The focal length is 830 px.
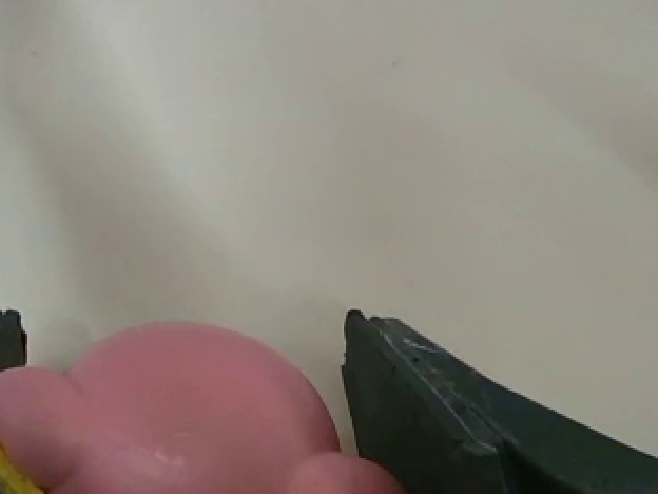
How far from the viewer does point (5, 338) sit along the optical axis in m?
0.131

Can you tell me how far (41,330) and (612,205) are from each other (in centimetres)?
11.8

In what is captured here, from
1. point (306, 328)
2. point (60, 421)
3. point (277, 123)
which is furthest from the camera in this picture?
point (277, 123)

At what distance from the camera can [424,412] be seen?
10.6cm

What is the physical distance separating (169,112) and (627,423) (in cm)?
11.3

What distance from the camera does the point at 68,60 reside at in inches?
7.85

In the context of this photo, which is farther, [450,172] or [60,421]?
[450,172]

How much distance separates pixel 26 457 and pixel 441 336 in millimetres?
86

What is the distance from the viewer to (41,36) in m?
0.203

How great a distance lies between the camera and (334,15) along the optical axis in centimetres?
20.6

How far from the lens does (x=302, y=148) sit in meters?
0.186

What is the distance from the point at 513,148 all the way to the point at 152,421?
10.8cm

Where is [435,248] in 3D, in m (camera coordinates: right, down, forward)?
(0.021, 0.000, 0.173)

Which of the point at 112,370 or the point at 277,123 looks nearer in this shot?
the point at 112,370

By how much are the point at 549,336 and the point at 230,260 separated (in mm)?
62

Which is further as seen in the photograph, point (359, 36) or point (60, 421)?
point (359, 36)

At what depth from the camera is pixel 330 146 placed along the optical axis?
0.611ft

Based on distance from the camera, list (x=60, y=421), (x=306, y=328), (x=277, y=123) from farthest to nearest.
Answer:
(x=277, y=123) > (x=306, y=328) > (x=60, y=421)

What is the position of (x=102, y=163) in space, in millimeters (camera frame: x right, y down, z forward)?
(-52, -19, 184)

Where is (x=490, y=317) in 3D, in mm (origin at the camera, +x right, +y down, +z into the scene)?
(30, 13, 166)

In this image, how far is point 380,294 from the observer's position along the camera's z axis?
0.168 metres

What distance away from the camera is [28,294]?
167mm

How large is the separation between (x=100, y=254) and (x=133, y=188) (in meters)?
0.018
